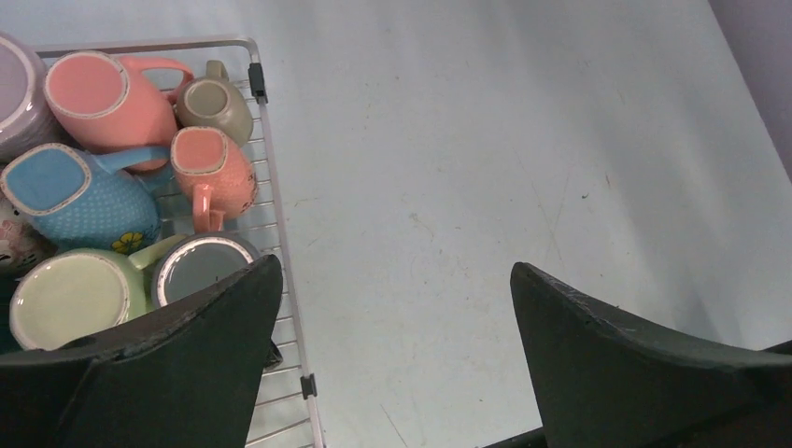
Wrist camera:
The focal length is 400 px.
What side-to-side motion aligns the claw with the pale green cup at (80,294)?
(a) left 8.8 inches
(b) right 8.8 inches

a

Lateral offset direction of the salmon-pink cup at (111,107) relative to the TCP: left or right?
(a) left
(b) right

a

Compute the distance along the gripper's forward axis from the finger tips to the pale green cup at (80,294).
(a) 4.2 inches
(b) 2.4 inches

b

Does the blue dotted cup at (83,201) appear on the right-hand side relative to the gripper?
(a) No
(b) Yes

a

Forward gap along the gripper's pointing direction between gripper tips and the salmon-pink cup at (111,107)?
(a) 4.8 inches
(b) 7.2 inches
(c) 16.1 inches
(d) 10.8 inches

b

